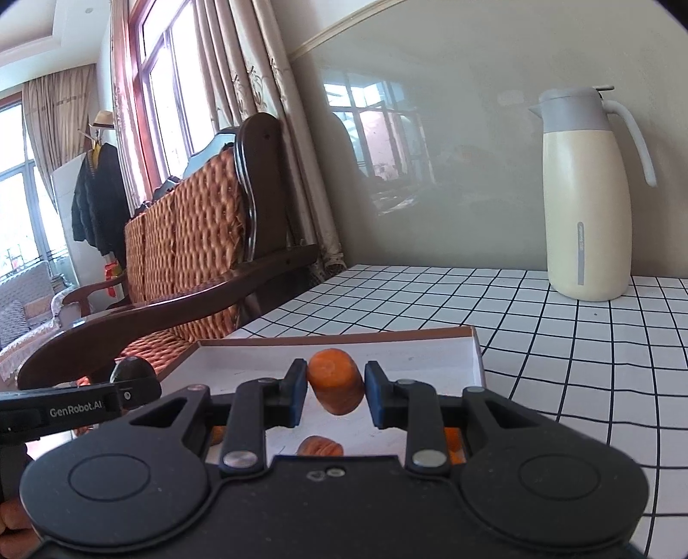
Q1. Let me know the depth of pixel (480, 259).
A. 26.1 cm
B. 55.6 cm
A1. B

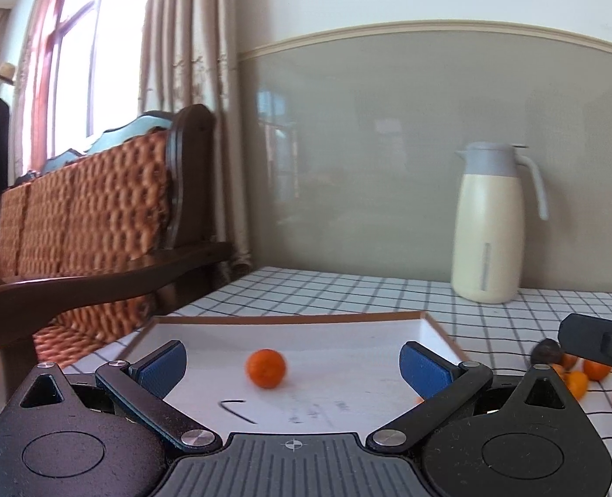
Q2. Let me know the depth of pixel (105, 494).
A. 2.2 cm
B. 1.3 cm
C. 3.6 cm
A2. C

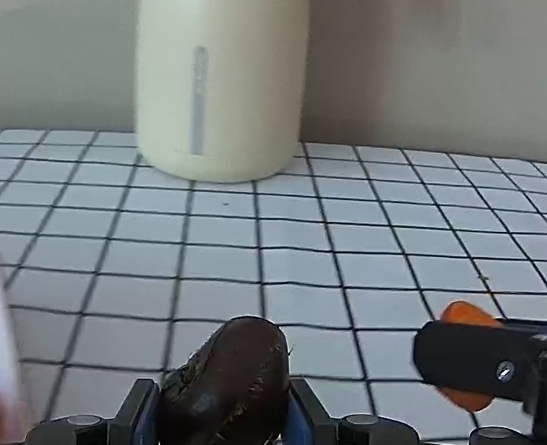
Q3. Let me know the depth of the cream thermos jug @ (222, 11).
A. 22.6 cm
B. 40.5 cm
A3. B

